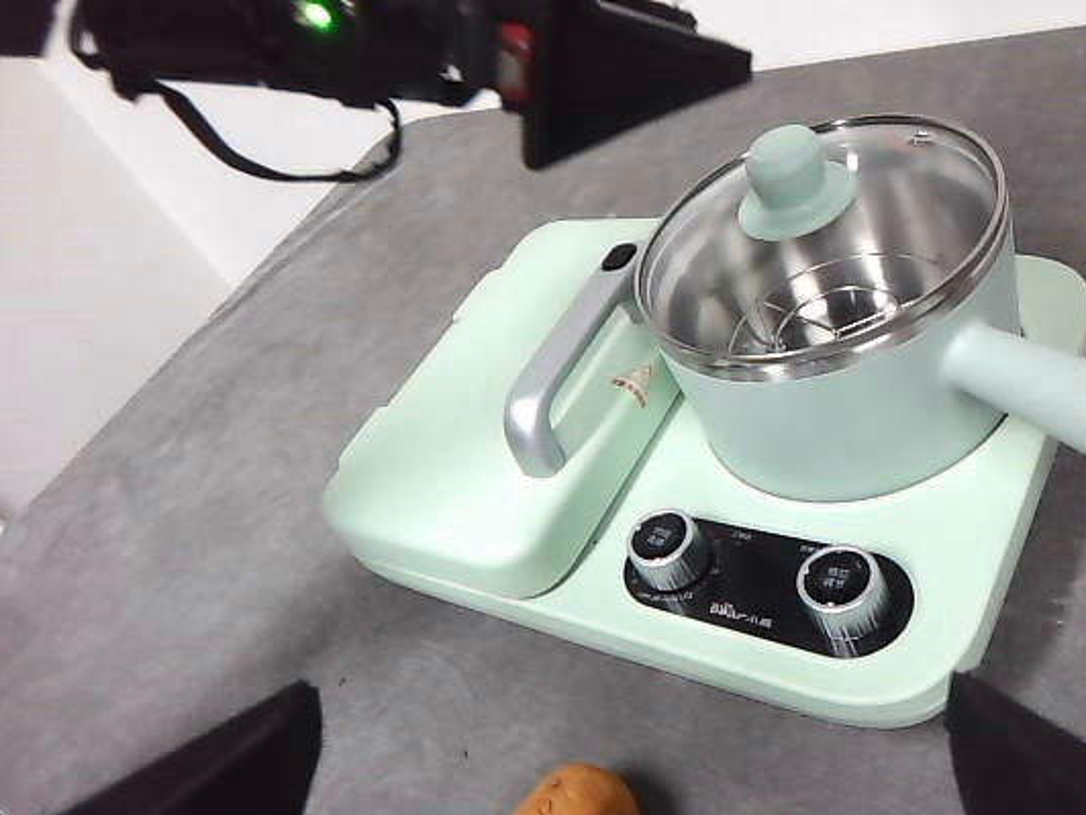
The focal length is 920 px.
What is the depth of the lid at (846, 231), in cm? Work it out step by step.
True span ~ 15.0 cm
Opposite edges: (646, 314), (1001, 168)
Span in the image = sqrt((1001 - 646)**2 + (314 - 168)**2) = 384 px
Distance from the camera = focal length * true span / span in the image = 920 * 15.0 / 384 = 35.9 cm
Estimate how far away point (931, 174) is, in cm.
38.2
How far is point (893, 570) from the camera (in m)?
0.371
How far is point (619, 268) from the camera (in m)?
0.468
